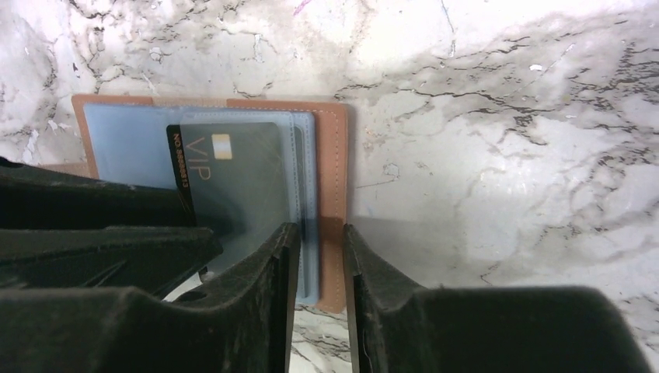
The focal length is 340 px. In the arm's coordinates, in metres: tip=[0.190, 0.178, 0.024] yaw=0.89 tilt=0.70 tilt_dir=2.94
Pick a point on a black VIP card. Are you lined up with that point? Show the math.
Black VIP card: at (229, 171)
Spot straight below the gripper: (327, 223)
Error right in the image ≈ -0.042 m
Error up in the image ≈ 0.025 m
Image right, in the arm's axes = (cos(yaw), sin(yaw)) = (cos(0.89), sin(0.89)) = (0.629, 0.777)
Image up, in the arm's axes = (-sin(yaw), cos(yaw)) = (-0.777, 0.629)
Move = error right · image right + error up · image up = -0.042 · (0.629, 0.777) + 0.025 · (-0.777, 0.629) = (-0.046, -0.017) m
Goal = tip + move = (0.190, 0.178) + (-0.046, -0.017) = (0.144, 0.161) m
Length of the move = √((-0.046)² + (-0.017)²) = 0.049 m
Lined up (within 0.02 m)? 0.049 ≥ 0.02, so no
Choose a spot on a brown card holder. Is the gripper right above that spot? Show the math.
Brown card holder: at (330, 114)
Spot straight below the gripper: (327, 223)
Error right in the image ≈ 0.002 m
Error up in the image ≈ 0.050 m
Image right, in the arm's axes = (cos(yaw), sin(yaw)) = (cos(0.89), sin(0.89)) = (0.629, 0.777)
Image up, in the arm's axes = (-sin(yaw), cos(yaw)) = (-0.777, 0.629)
Move = error right · image right + error up · image up = 0.002 · (0.629, 0.777) + 0.050 · (-0.777, 0.629) = (-0.038, 0.033) m
Goal = tip + move = (0.190, 0.178) + (-0.038, 0.033) = (0.152, 0.211) m
Length of the move = √((-0.038)² + 0.033²) = 0.050 m
Lined up (within 0.02 m)? 0.050 ≥ 0.02, so no
